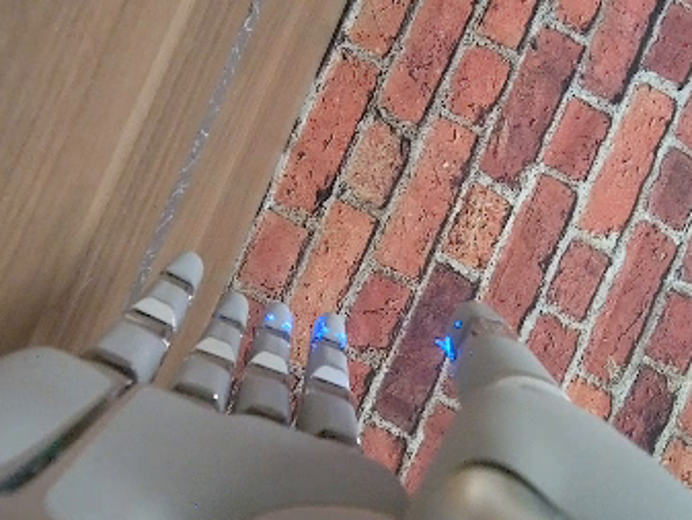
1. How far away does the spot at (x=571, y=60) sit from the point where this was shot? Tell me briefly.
60.1 centimetres.
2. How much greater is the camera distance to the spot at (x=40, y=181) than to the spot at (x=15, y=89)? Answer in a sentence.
That's about 2.3 centimetres.
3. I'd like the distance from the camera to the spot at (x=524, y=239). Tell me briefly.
Close to 56.8 centimetres.
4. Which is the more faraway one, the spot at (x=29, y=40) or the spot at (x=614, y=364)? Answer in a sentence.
It's the spot at (x=614, y=364).
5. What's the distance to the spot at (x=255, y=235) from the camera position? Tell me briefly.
53.8 centimetres.
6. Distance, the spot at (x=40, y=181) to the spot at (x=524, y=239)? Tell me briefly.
About 52.1 centimetres, straight-line.
